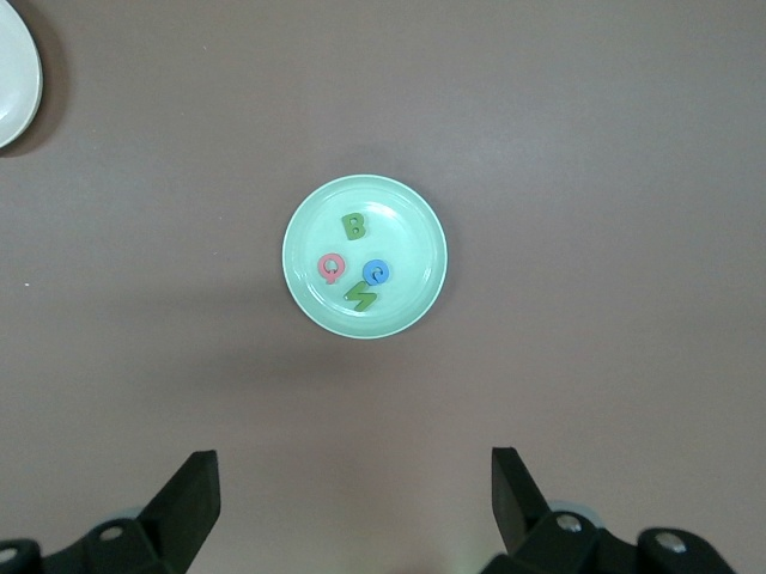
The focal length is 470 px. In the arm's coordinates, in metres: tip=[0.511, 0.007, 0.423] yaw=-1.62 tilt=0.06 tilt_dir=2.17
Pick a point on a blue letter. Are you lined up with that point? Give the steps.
Blue letter: at (374, 273)
Going straight down, the gripper lands at: (390, 285)
Error right in the image: about -0.020 m
Error up in the image: about 0.016 m
Image right, in the arm's axes = (cos(yaw), sin(yaw)) = (cos(-1.62), sin(-1.62)) = (-0.049, -0.999)
Image up, in the arm's axes = (-sin(yaw), cos(yaw)) = (0.999, -0.049)
Move = error right * image right + error up * image up = -0.020 * (-0.049, -0.999) + 0.016 * (0.999, -0.049) = (0.017, 0.019) m
Target = tip + move = (0.511, 0.007) + (0.017, 0.019) = (0.528, 0.026) m
Distance to move = sqrt(0.017^2 + 0.019^2) = 0.025 m
Lined up (within 0.02 m)? 0.025 >= 0.02, so no
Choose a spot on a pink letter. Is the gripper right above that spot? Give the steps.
Pink letter: at (332, 267)
Going straight down, the gripper lands at: (390, 285)
Error right in the image: about -0.072 m
Error up in the image: about 0.023 m
Image right, in the arm's axes = (cos(yaw), sin(yaw)) = (cos(-1.62), sin(-1.62)) = (-0.049, -0.999)
Image up, in the arm's axes = (-sin(yaw), cos(yaw)) = (0.999, -0.049)
Move = error right * image right + error up * image up = -0.072 * (-0.049, -0.999) + 0.023 * (0.999, -0.049) = (0.027, 0.071) m
Target = tip + move = (0.511, 0.007) + (0.027, 0.071) = (0.538, 0.078) m
Distance to move = sqrt(0.027^2 + 0.071^2) = 0.076 m
Lined up (within 0.02 m)? 0.076 >= 0.02, so no
